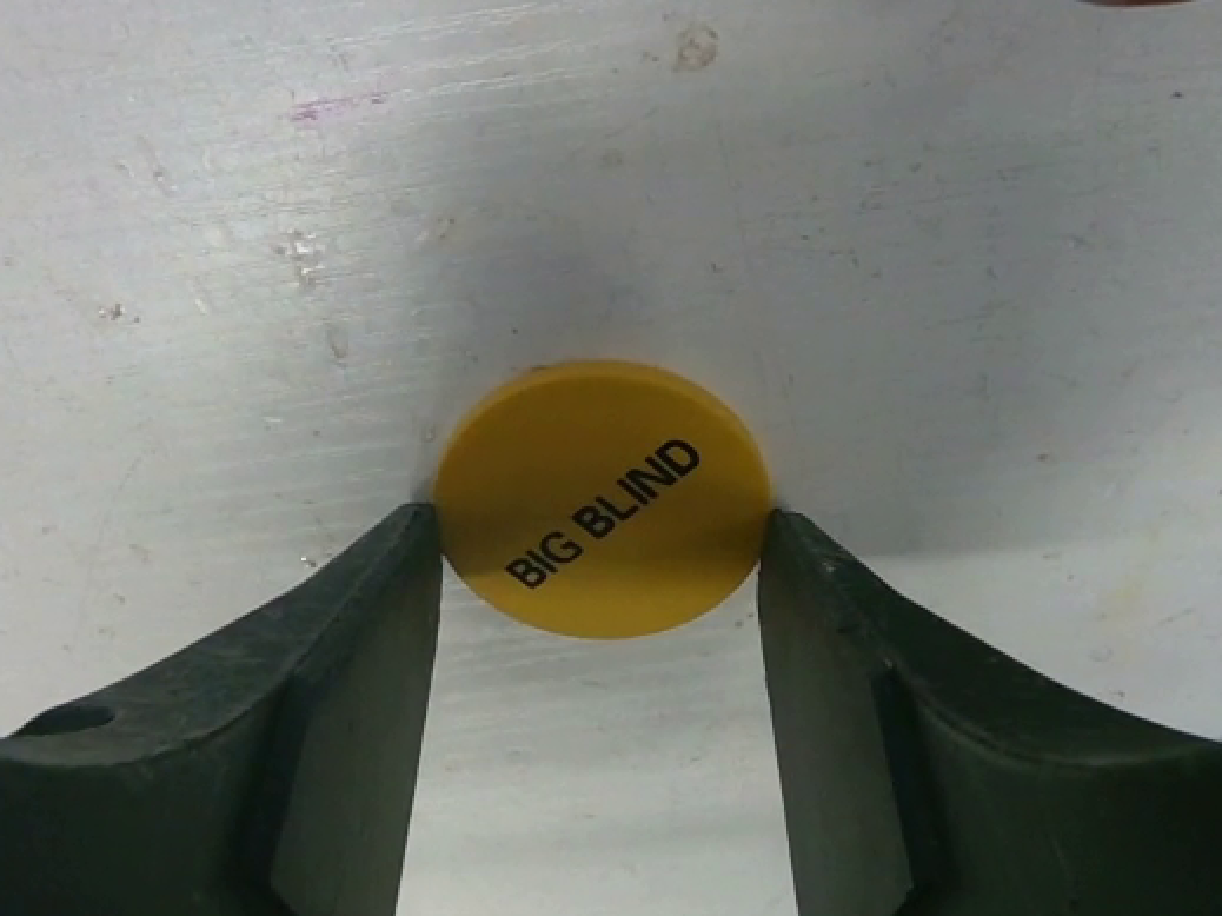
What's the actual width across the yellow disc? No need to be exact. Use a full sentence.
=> From the image, the width of the yellow disc is estimated at 5 cm.
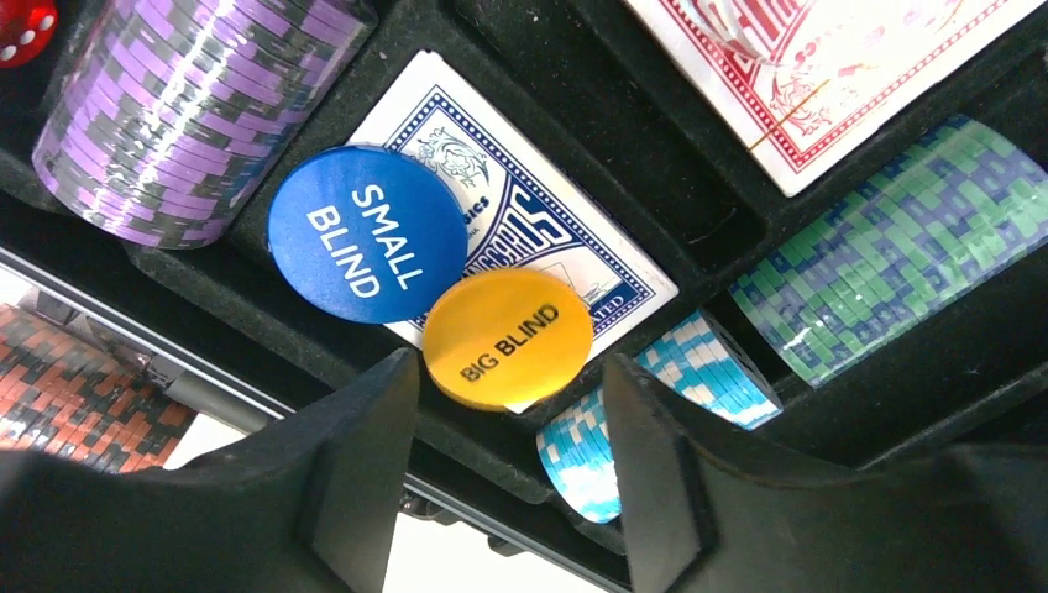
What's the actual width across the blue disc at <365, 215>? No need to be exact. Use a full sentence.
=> From the image, the width of the blue disc at <365, 215> is estimated at 5 cm.
